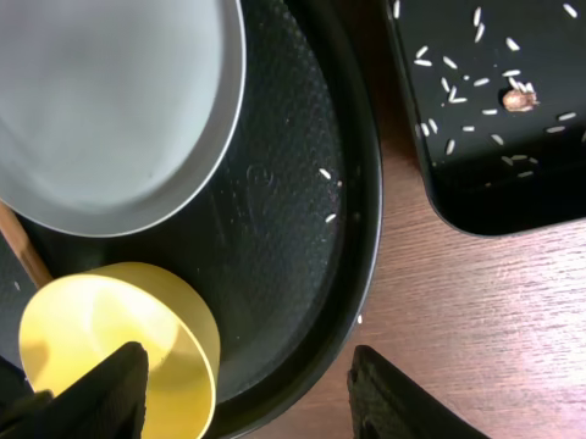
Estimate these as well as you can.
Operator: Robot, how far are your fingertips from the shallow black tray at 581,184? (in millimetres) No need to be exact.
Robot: ~168 mm
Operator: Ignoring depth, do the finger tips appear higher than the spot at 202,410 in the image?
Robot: yes
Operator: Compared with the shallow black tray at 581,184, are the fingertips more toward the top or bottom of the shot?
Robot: bottom
